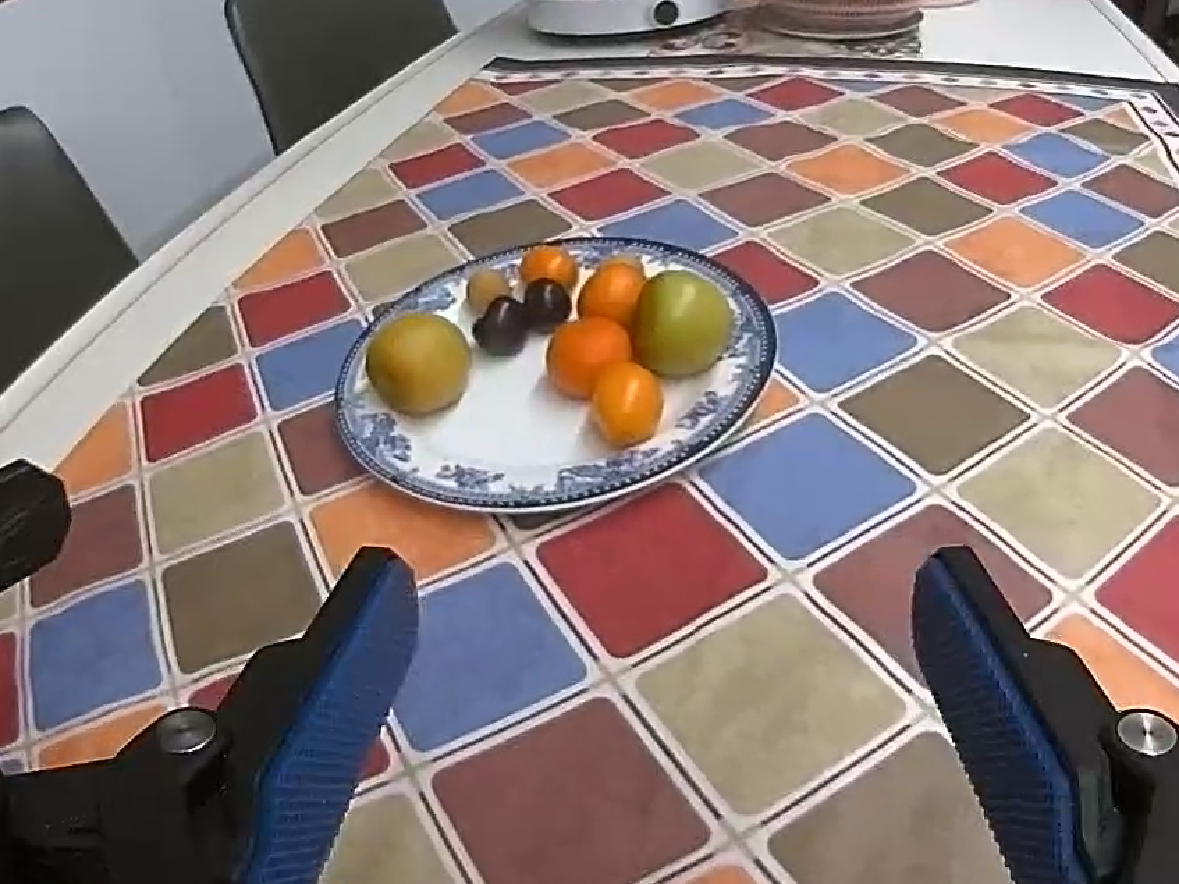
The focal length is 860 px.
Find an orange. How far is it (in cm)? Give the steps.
Pixel: (585, 343)
Endpoints: (551, 383), (615, 322)
Apparent size = √((615 − 551)² + (383 − 322)²) = 88 px
True size ≈ 4.1 cm
Distance = focal length × true size ÷ apparent size = 860 × 4.1 ÷ 88 = 40.1 cm
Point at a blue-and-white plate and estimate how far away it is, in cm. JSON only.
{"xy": [515, 444], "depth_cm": 38.3}
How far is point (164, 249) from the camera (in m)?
0.602
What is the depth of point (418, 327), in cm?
39.2
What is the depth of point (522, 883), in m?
0.217
